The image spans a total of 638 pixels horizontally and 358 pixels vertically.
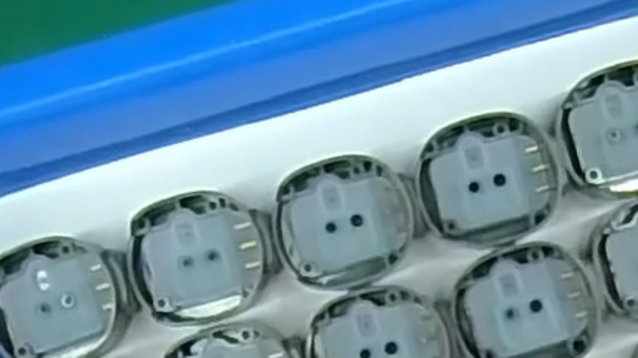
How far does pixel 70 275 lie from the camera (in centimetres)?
19.8

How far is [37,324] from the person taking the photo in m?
0.20

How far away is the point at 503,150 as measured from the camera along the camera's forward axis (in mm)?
195

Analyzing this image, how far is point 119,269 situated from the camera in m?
0.20

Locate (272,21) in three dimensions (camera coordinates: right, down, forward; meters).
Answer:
(-0.009, -0.031, 0.196)

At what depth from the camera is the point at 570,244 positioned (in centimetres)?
19.9

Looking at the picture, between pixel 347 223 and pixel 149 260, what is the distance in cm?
4.0

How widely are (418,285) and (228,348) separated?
4.0 centimetres

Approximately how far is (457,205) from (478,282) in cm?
1.6

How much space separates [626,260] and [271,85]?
78mm

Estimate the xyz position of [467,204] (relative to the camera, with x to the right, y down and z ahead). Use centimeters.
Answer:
(2.9, 0.5, 19.5)

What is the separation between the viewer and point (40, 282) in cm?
19.8

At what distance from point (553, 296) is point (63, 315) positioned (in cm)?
9.6

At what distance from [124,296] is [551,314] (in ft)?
0.27

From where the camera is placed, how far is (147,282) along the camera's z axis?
199 millimetres

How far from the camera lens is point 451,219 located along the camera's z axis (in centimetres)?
19.5

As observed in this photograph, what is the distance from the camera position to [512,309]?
0.19 m

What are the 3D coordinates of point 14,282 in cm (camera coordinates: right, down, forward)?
(-6.0, 2.1, 19.9)
